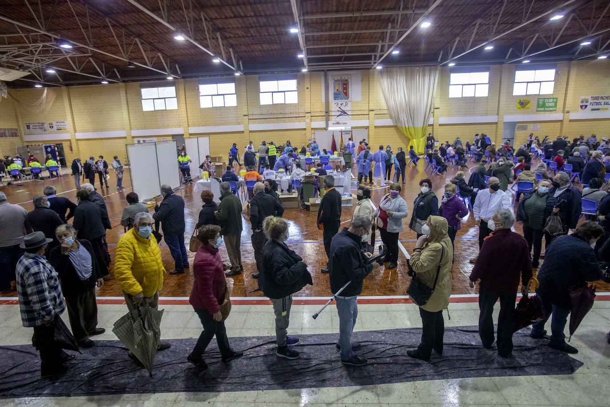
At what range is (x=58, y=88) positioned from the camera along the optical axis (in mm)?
23344

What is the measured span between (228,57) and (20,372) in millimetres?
18460

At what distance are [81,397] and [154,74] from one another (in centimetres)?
2248

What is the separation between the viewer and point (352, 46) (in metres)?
18.3

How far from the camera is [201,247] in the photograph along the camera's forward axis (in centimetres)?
316

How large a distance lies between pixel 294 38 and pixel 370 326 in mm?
15821

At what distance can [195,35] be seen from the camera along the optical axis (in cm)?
1441

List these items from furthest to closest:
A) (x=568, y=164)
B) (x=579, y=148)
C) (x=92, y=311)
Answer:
(x=579, y=148), (x=568, y=164), (x=92, y=311)

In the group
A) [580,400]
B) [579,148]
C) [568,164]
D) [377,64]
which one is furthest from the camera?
[377,64]

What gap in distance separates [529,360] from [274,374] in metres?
2.55

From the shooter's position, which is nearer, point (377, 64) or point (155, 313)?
point (155, 313)

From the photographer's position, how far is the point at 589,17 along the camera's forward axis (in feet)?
49.2

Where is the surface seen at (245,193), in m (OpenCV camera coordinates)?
(-2.06, -0.33, 11.57)

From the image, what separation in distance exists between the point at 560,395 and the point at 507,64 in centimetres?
2330

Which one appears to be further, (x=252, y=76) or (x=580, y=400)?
(x=252, y=76)

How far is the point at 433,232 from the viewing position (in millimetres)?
3047

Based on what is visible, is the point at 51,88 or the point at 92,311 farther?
the point at 51,88

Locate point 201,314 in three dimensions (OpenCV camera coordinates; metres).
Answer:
(-0.96, 1.03, 3.13)

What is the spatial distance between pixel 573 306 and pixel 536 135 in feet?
76.1

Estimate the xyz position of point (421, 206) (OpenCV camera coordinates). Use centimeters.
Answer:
(184, 5, 527)

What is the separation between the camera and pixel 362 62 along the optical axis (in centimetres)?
1959

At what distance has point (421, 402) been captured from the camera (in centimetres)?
292

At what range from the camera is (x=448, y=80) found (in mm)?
21672
